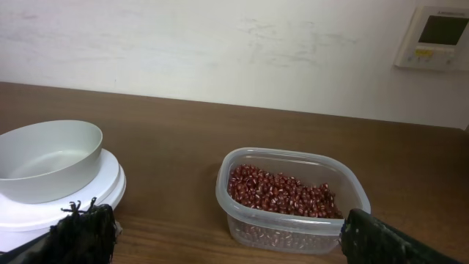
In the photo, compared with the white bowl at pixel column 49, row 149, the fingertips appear lower.
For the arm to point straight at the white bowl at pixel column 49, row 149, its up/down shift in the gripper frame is 8.2 cm down.
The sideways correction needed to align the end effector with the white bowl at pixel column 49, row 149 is 24.7 cm left.
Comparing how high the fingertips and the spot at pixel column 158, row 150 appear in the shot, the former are lower.
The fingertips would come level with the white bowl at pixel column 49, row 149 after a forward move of 20.3 cm.
